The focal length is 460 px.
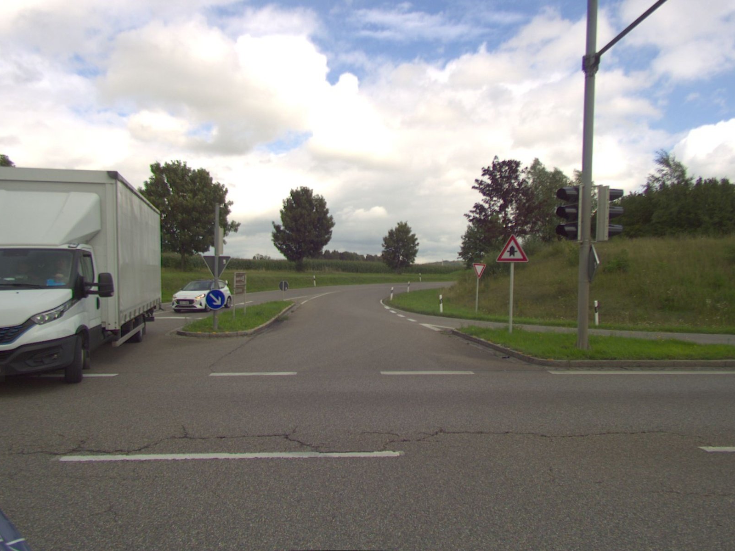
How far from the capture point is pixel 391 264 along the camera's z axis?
232 feet

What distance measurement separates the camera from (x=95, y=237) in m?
8.43

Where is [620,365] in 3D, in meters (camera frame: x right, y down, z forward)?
(4.67, 1.63, 8.77)

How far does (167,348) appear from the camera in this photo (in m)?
10.8

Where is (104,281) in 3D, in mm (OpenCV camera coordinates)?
(-4315, 98, 7277)

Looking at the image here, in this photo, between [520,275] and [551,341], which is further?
[520,275]

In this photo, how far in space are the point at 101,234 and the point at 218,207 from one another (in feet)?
127

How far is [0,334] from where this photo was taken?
620cm

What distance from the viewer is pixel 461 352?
1056 cm

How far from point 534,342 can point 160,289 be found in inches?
415

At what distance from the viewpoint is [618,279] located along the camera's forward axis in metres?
24.4

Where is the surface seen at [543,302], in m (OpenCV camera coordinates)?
(9.41, 1.43, 25.26)

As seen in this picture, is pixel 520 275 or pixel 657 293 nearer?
pixel 657 293

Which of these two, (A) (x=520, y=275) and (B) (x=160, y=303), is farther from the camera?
(A) (x=520, y=275)

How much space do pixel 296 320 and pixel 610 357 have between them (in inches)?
473

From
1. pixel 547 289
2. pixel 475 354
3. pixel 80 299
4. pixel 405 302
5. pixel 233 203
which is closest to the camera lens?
pixel 80 299

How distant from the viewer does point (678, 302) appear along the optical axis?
21529mm

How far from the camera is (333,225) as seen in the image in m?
59.8

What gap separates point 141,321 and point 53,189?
14.6 feet

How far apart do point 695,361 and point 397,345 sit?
19.6 feet

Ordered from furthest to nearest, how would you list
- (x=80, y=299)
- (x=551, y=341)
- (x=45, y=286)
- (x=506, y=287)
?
(x=506, y=287) → (x=551, y=341) → (x=80, y=299) → (x=45, y=286)

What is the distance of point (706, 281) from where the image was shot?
2227 cm

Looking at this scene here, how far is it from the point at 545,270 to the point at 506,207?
310 inches
